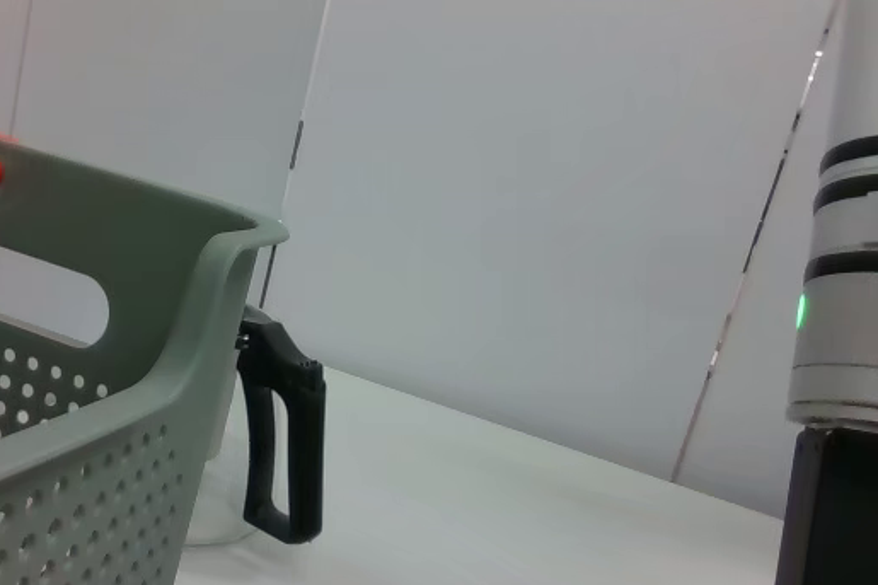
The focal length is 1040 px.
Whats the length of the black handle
close to 10.9 centimeters

